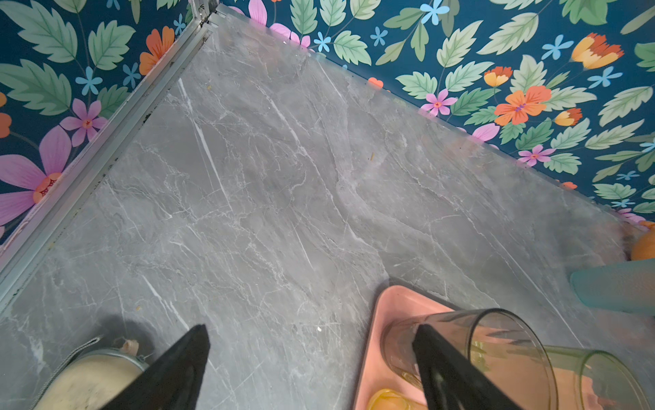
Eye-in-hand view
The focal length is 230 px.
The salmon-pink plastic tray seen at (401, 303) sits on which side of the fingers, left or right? right
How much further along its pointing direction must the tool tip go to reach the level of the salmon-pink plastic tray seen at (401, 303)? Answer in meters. 0.160
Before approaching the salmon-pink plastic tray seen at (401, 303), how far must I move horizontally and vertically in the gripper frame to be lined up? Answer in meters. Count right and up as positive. [0.115, -0.164]
